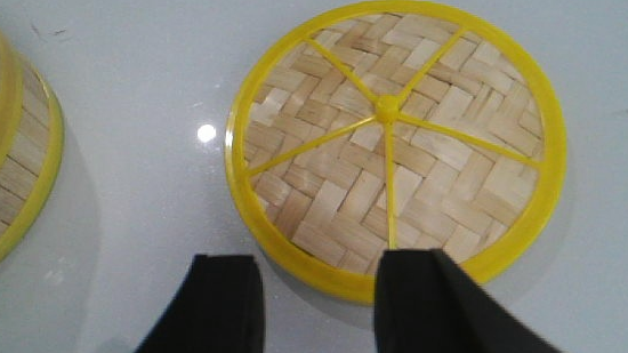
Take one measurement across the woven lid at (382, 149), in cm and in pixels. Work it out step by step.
Real span ≈ 21.6 cm
Edge pixels: (228, 177), (561, 117)
Apparent span = sqrt((561 - 228)^2 + (177 - 117)^2) = 338 px
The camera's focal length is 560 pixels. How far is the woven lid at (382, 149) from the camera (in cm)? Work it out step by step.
Depth = focal length * real span / apparent span = 560 * 21.6 / 338 = 35.8 cm
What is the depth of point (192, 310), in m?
0.088
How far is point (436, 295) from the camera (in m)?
0.092
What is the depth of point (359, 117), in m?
0.353
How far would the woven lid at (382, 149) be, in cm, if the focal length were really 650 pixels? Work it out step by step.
Depth = focal length * real span / apparent span = 650 * 21.6 / 338 = 41.5 cm
